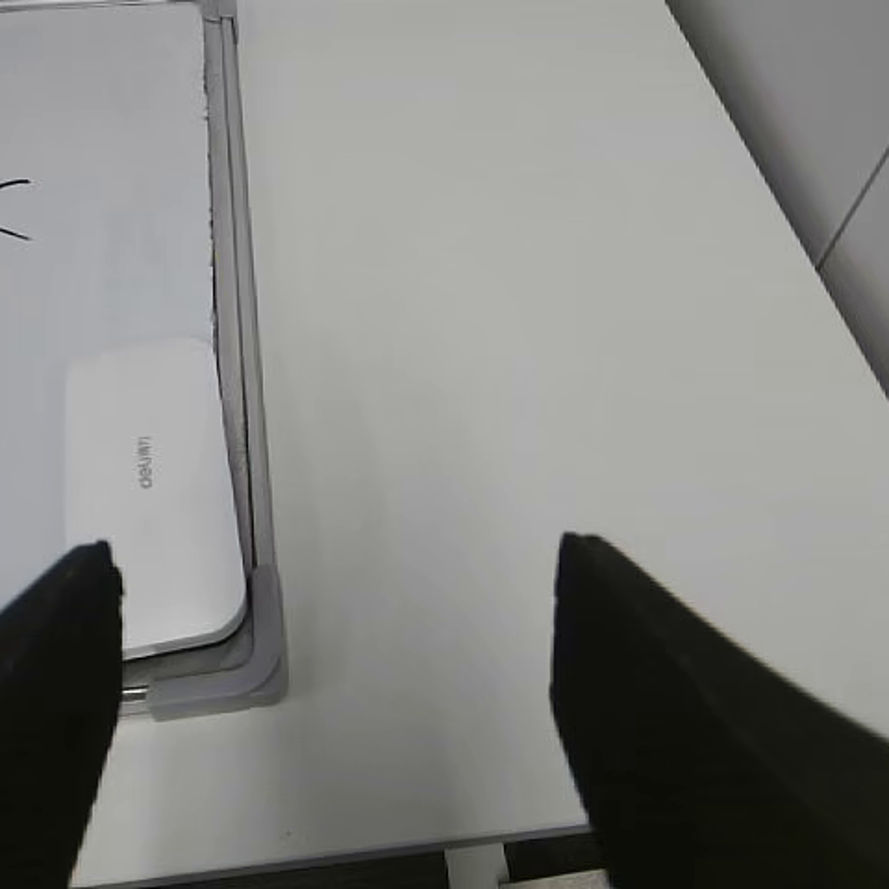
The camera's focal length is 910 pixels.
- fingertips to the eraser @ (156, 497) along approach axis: 20 centimetres
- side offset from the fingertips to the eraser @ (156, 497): left 6 centimetres
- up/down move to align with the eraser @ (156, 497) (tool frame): down 10 centimetres
